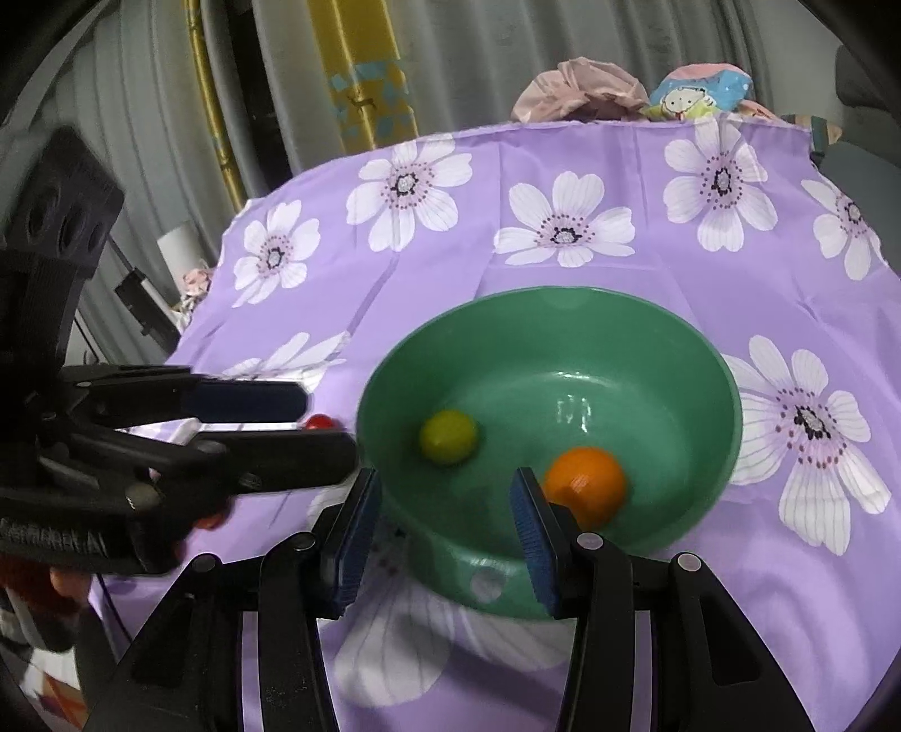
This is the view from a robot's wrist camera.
**Question:** In image pixels, stepping by dx = x of the yellow-green fruit seen at <449, 436> minus x of the orange fruit seen at <585, 479> moves you which way, right or left?
**Answer:** left

**Question:** Would shifting the yellow-green fruit seen at <449, 436> a little to the right in the picture bring it closer to the orange fruit seen at <585, 479> there?
**Answer:** yes

